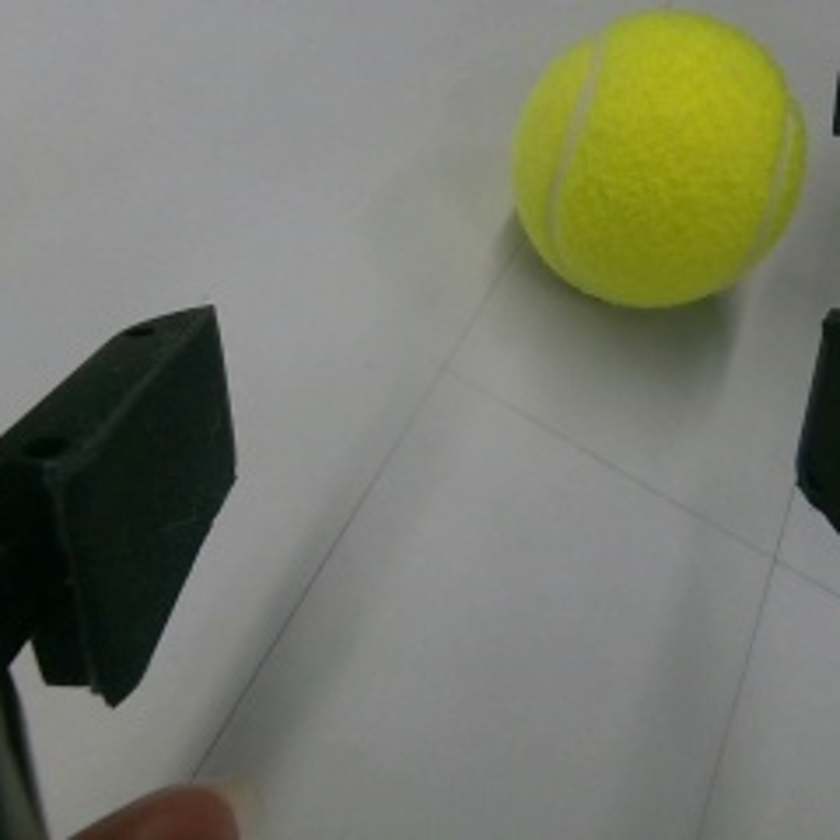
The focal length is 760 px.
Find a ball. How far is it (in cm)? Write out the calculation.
Position in the image: (663, 159)
Edges: (512, 159), (803, 159)
Size in pixels = 803 - 512 = 291 px
Physical size ≈ 6.4 cm
Depth = focal length * physical size / size in pixels = 760 * 6.4 / 291 = 16.7 cm
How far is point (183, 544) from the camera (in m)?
0.09
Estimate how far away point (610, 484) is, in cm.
18.1
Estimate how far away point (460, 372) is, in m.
0.18
